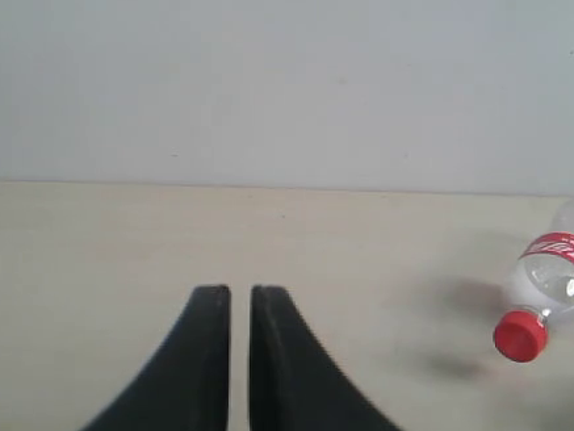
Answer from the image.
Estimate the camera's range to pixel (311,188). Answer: about 71.6 centimeters
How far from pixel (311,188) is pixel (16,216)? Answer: about 30.8 centimeters
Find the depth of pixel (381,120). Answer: about 67.3 centimeters
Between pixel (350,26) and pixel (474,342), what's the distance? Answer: about 30.4 centimeters
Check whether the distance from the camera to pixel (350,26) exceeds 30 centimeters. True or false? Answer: true
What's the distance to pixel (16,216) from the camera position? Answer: about 61.6 centimeters
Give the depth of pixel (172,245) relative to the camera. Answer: about 59.0 centimeters
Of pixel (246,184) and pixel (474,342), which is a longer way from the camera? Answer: pixel (246,184)
